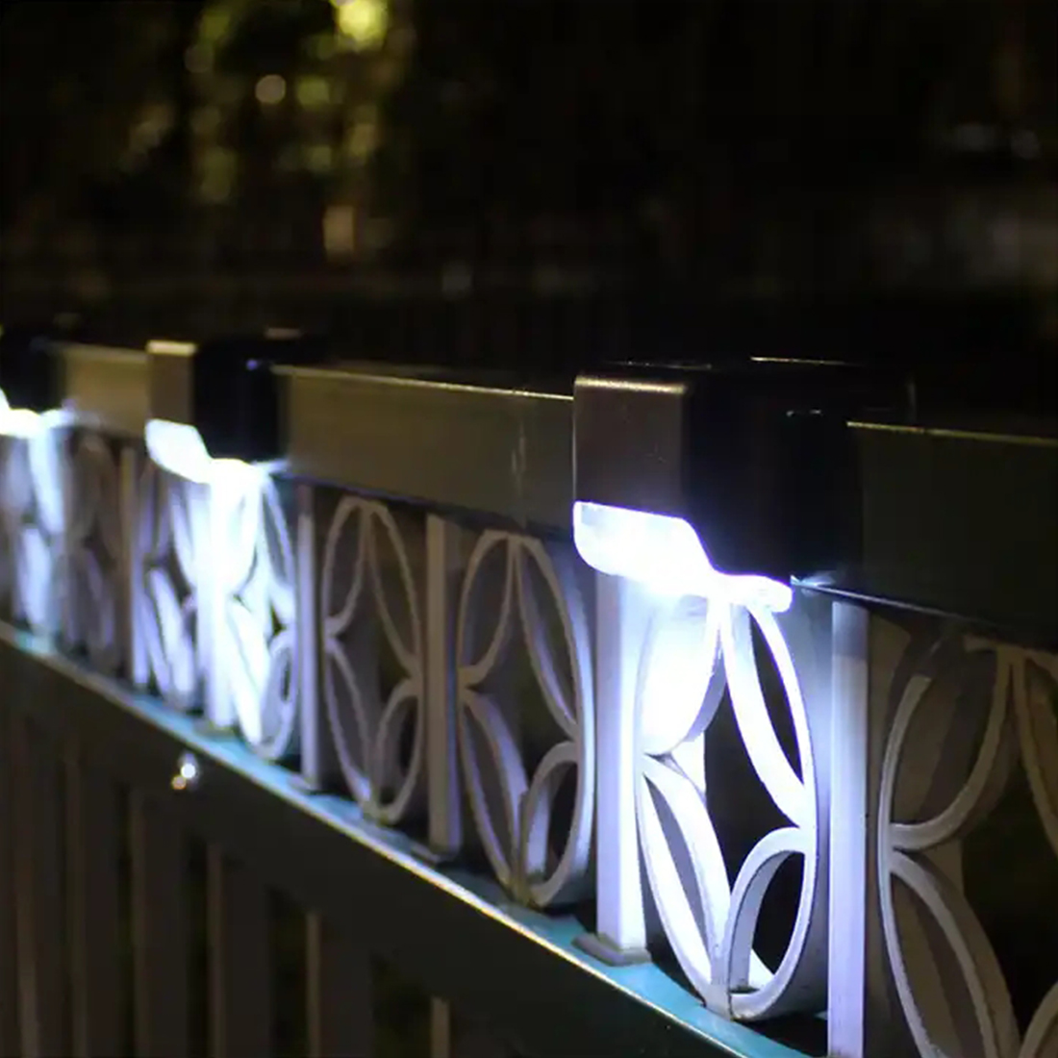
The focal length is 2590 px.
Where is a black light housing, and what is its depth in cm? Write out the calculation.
Pixel: (732, 457)
Edges: (573, 429), (856, 476)
Size in the image = √((856 − 573)² + (476 − 429)²) = 287 px
Physical size ≈ 7.7 cm
Depth = focal length × physical size / size in the image = 2590 × 7.7 / 287 = 69.5 cm
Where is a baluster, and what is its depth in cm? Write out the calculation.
Pixel: (441, 686)
Edges: (438, 517), (444, 854)
Size in the image = √((444 − 438)² + (854 − 517)²) = 337 px
Physical size ≈ 11.9 cm
Depth = focal length × physical size / size in the image = 2590 × 11.9 / 337 = 91.5 cm
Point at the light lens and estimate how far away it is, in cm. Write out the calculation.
Pixel: (665, 558)
Edges: (573, 521), (790, 606)
Size in the image = √((790 − 573)² + (606 − 521)²) = 233 px
Physical size ≈ 6.6 cm
Depth = focal length × physical size / size in the image = 2590 × 6.6 / 233 = 73.4 cm
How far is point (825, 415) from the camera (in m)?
0.691
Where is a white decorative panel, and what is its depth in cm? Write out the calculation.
Pixel: (687, 801)
Edges: (690, 598), (734, 1017)
Size in the image = √((734 − 690)² + (1017 − 598)²) = 421 px
Physical size ≈ 12.8 cm
Depth = focal length × physical size / size in the image = 2590 × 12.8 / 421 = 78.7 cm
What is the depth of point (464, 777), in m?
0.916
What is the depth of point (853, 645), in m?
0.713
